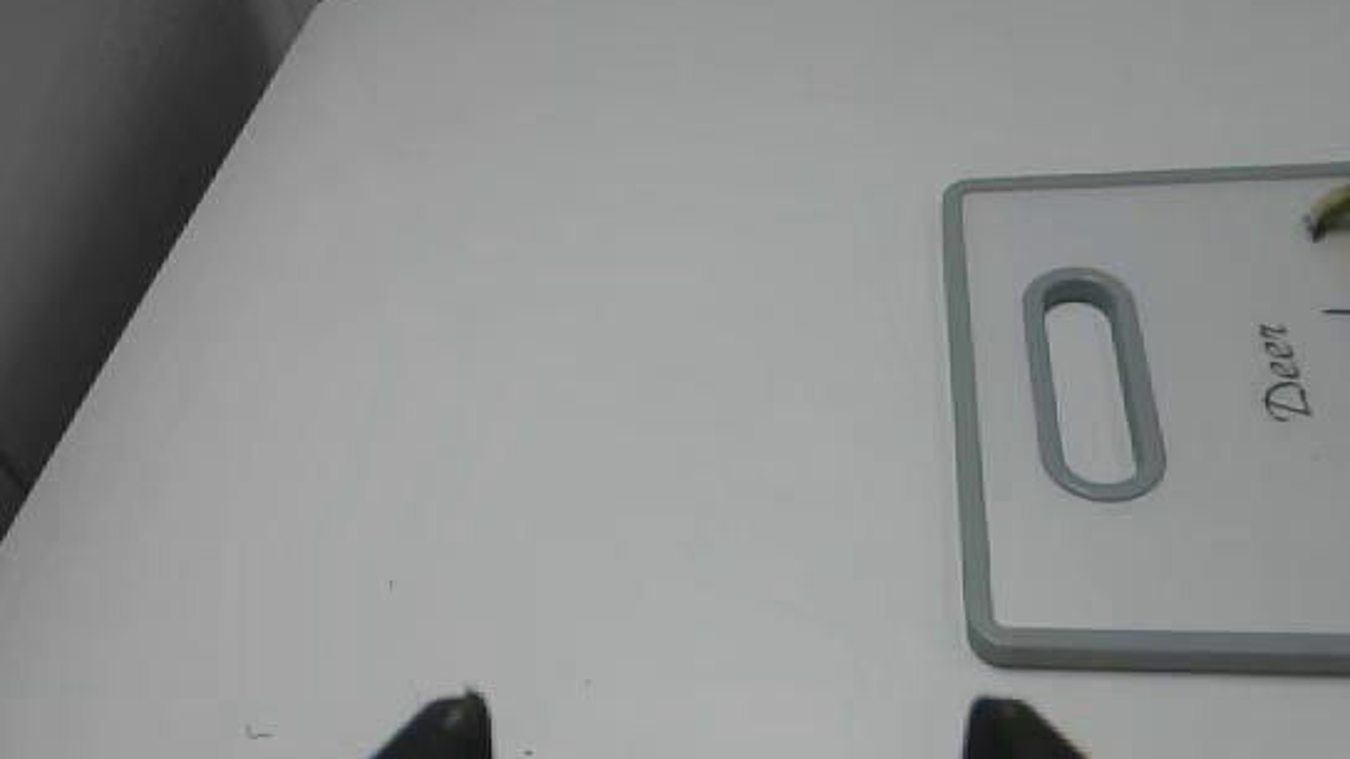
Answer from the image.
(1) Is the width of the handle over 2.4 centimeters? Answer yes or no.
Solution: yes
(2) Horizontally speaking, does the handle need to move left or right to be in the middle of the image?
Solution: left
